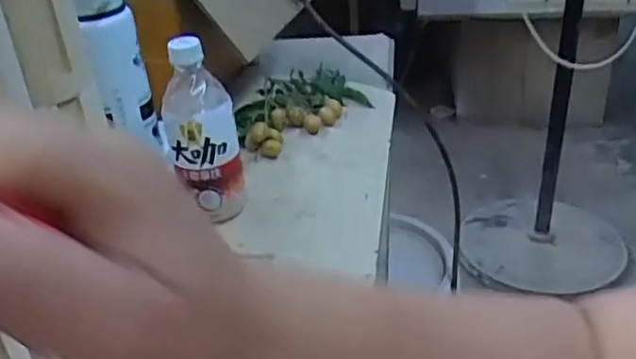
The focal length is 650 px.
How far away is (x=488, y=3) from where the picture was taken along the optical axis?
7.256 ft

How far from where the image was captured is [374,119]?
843 mm

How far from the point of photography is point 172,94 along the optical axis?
2.061ft

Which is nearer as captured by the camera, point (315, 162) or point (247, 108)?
point (315, 162)

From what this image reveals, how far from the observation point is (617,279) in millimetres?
1656

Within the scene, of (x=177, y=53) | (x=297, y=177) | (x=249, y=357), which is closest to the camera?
(x=249, y=357)

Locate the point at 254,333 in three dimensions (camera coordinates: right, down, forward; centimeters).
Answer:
(-1.7, 4.2, 17.9)

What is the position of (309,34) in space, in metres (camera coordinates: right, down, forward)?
(-0.012, -0.215, 0.971)

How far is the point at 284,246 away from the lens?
0.643 m

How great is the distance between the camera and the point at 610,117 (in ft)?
7.826

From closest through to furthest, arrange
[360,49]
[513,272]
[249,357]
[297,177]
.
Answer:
[249,357], [297,177], [360,49], [513,272]

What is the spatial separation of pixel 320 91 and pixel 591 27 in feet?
4.897

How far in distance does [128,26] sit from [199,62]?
10.3 cm

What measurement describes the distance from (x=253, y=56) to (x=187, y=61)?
16.93 inches

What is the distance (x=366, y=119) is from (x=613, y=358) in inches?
24.19

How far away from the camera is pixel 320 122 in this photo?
0.831 meters

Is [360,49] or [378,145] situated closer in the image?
[378,145]

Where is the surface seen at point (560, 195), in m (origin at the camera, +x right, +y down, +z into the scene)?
(0.633, 0.041, 1.701)

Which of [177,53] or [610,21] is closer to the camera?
[177,53]

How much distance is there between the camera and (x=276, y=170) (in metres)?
0.745

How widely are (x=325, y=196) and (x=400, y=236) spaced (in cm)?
43.9

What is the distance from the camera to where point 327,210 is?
2.251ft

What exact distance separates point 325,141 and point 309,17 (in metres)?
0.231
